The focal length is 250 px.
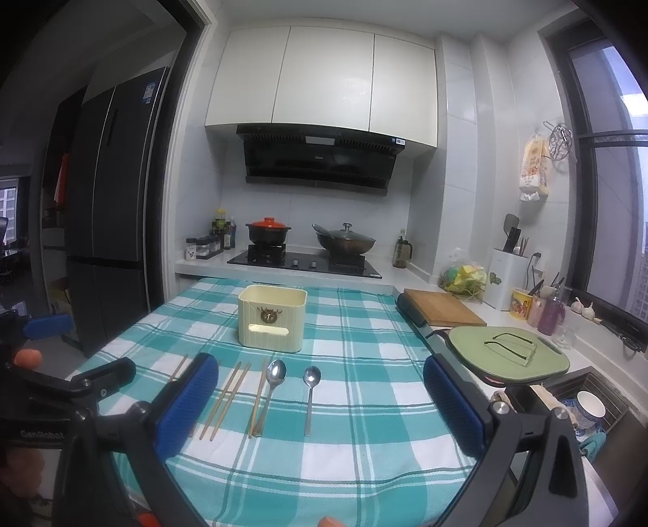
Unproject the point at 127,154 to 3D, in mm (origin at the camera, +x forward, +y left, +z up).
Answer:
(840, 956, 627)

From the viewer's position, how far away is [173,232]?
0.99 meters

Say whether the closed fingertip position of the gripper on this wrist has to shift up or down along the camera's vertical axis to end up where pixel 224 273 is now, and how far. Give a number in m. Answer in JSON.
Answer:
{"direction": "up", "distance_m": 0.070}

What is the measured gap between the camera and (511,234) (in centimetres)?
79.3

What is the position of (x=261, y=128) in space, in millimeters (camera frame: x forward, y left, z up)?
(1071, 295, 769)

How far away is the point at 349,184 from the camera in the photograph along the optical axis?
58.65 inches

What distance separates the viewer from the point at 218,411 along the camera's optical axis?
0.36 m

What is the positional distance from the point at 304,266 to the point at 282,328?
2.218 feet

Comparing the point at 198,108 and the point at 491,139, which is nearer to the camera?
the point at 491,139

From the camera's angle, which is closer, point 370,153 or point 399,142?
point 399,142

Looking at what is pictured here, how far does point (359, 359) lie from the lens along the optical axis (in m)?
0.58

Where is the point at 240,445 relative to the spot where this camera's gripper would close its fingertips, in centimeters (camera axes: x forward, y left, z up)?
(17.1, 11.9, -21.0)

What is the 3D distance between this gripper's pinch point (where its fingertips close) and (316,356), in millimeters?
476

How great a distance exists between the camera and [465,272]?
0.90 m

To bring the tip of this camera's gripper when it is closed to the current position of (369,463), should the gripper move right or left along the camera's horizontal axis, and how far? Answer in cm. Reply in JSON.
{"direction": "right", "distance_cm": 7.3}

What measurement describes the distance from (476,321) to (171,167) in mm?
1310

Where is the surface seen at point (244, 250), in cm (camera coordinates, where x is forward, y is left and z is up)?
(149.9, 47.2, 18.6)

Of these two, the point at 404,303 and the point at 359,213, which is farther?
the point at 359,213

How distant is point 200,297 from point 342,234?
0.74 m

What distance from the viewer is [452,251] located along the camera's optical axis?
1099mm

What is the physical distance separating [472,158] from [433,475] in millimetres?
1301

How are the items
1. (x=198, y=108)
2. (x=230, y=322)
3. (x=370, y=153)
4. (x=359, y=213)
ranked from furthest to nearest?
(x=359, y=213) → (x=370, y=153) → (x=198, y=108) → (x=230, y=322)

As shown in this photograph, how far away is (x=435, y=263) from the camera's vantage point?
112.2 centimetres

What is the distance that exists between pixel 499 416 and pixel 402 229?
161.3 centimetres

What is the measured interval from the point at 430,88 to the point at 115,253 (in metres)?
1.93

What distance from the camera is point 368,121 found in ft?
3.46

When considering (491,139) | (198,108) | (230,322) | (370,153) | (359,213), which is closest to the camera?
(230,322)
